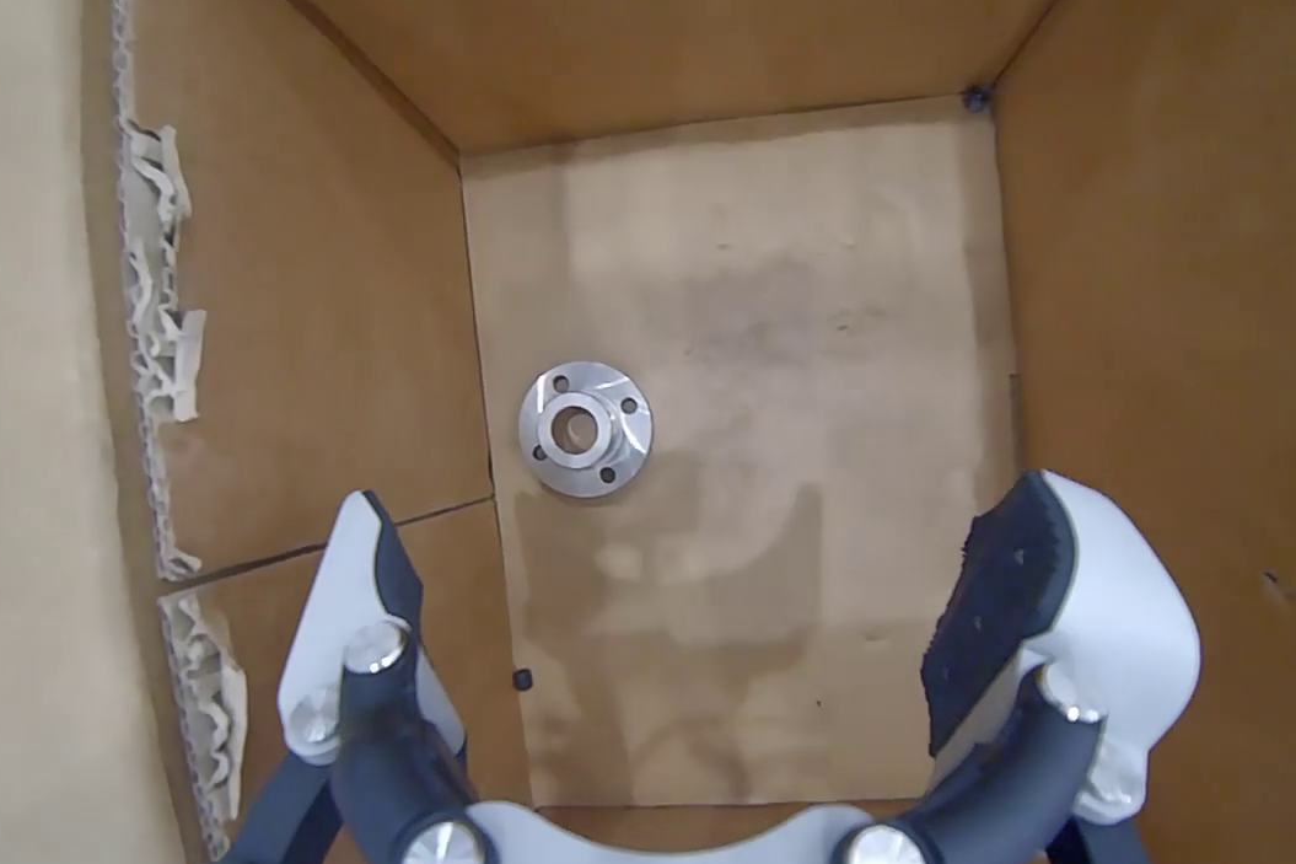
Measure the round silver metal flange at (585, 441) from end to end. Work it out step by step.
True size ≈ 5.5 cm
Edges: (585, 361), (585, 498)
Size in the image = 498 - 361 = 137 px
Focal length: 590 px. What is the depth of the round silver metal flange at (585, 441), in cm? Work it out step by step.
Distance from the camera = focal length · true size / size in the image = 590 · 5.5 / 137 = 23.7 cm
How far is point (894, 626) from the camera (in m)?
0.241
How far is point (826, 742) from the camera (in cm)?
24.7
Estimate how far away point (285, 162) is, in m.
0.145
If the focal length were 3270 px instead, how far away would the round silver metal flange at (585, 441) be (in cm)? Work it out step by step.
Distance from the camera = focal length · true size / size in the image = 3270 · 5.5 / 137 = 131.3 cm
